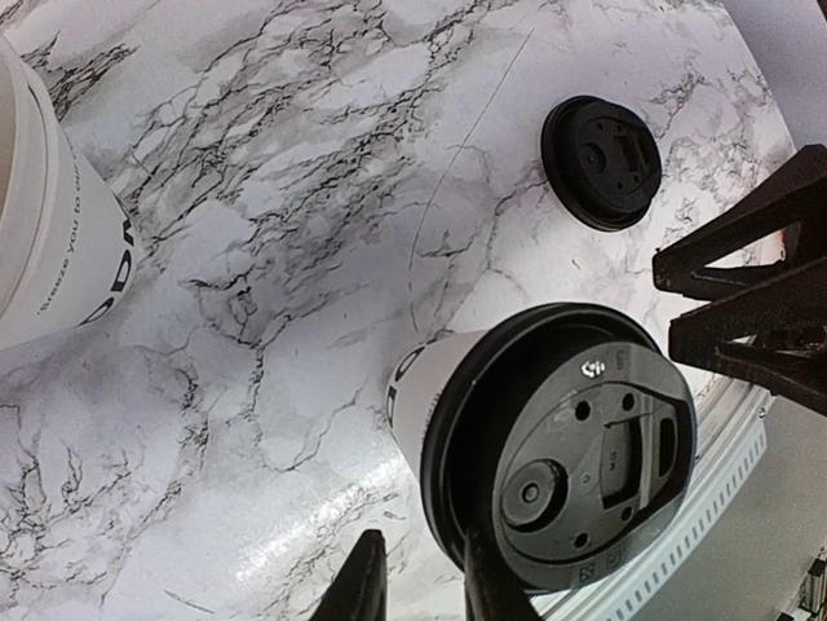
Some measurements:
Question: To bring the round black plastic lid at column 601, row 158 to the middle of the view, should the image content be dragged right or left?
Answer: Left

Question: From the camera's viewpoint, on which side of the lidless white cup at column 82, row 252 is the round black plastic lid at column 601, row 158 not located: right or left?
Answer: Left

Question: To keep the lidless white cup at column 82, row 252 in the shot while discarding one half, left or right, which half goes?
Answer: Right

